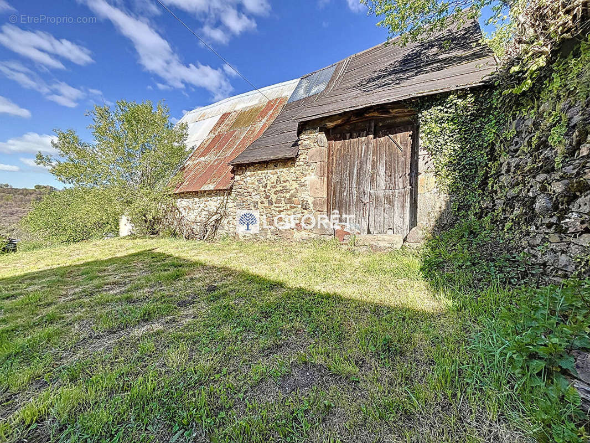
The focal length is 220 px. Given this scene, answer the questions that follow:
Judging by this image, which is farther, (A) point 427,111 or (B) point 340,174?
(B) point 340,174

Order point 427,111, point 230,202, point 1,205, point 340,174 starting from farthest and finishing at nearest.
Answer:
1. point 1,205
2. point 230,202
3. point 340,174
4. point 427,111

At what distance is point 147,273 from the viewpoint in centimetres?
374

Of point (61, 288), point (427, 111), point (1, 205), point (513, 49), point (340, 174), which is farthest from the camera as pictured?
point (1, 205)

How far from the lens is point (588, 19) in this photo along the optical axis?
5.94 feet

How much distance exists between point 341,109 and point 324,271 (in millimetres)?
3203

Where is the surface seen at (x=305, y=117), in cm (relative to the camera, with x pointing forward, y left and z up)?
(498, -23, 230)

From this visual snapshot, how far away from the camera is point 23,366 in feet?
5.35

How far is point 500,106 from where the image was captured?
2988 mm

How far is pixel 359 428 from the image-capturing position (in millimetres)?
1134

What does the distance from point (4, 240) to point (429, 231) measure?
40.1 ft

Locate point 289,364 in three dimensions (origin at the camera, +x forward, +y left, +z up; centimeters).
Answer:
(160, 4, -102)

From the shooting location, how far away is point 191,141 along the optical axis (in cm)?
982

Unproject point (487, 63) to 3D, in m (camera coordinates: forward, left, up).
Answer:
(3.45, -2.97, 2.43)

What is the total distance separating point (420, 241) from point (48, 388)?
452 centimetres

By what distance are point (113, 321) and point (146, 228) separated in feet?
23.2

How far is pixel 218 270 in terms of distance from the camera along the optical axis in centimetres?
380

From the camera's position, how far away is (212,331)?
2018 millimetres

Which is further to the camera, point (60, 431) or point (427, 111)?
point (427, 111)

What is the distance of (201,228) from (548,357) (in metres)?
7.59

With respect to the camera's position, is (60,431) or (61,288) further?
(61,288)

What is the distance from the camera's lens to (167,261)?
14.7 feet

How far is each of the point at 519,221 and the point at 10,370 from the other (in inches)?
181
